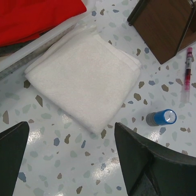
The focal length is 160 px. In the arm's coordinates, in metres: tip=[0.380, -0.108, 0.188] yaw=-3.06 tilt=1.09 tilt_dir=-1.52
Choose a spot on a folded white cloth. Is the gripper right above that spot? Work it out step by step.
Folded white cloth: at (83, 85)
Spot straight below the gripper: (69, 133)
Offset right in the picture ≈ 0.025 m
Offset up in the picture ≈ 0.089 m
Picture right, in the arm's axes = (cos(yaw), sin(yaw)) = (cos(-3.06), sin(-3.06)) = (-0.997, -0.082)
Picture up, in the arm's axes = (-sin(yaw), cos(yaw)) = (0.082, -0.997)
Move = offset right × picture right + offset up × picture up = 0.025 × (-0.997, -0.082) + 0.089 × (0.082, -0.997) = (-0.018, -0.091) m
Goal = tip + move = (0.380, -0.108) + (-0.018, -0.091) = (0.362, -0.199) m
Length of the move = √((-0.018)² + (-0.091)²) = 0.093 m
Lined up (within 0.02 m)? 0.093 ≥ 0.02, so no
